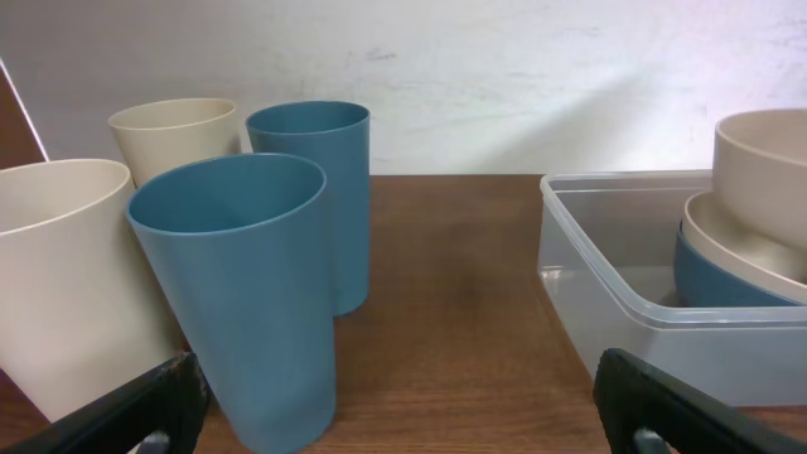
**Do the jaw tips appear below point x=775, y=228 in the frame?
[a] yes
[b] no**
a

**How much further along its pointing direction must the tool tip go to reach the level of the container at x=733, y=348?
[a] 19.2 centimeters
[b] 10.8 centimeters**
b

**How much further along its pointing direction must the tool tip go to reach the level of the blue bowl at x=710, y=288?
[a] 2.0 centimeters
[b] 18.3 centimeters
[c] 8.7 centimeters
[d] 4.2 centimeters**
b

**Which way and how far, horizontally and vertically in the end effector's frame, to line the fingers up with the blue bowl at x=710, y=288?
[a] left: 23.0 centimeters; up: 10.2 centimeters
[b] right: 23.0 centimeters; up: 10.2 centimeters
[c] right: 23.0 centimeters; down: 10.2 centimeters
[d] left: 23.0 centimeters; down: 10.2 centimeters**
c

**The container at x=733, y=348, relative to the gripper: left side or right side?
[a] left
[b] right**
b

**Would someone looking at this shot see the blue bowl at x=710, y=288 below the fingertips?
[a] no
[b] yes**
a

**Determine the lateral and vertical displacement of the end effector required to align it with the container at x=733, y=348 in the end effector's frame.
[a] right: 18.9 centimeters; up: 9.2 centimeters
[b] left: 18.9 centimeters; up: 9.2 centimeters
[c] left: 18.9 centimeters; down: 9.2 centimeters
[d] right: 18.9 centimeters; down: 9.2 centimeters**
d

